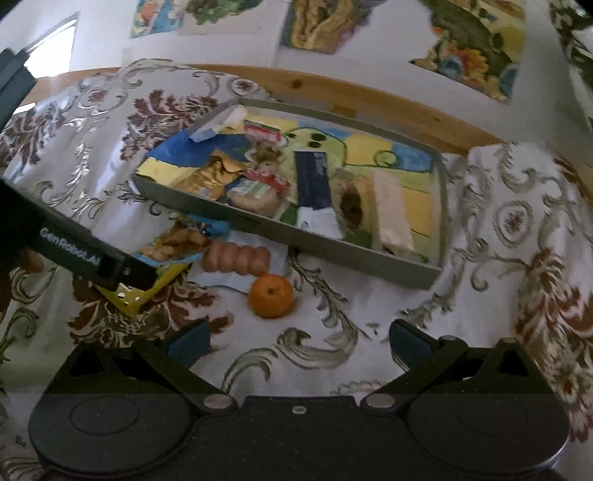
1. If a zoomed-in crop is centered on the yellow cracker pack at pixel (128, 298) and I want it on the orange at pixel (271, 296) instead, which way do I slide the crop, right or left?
right
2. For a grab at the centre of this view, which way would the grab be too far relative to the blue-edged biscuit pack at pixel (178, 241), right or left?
right
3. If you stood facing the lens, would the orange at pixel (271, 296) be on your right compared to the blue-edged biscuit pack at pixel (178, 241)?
no
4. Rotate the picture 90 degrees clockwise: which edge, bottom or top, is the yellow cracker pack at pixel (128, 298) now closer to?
top
